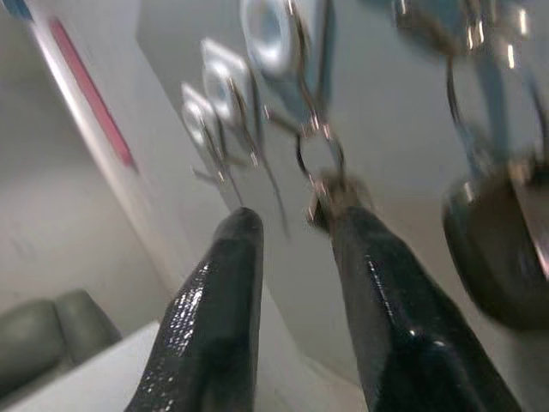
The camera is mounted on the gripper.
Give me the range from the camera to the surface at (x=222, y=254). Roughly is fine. 7 cm
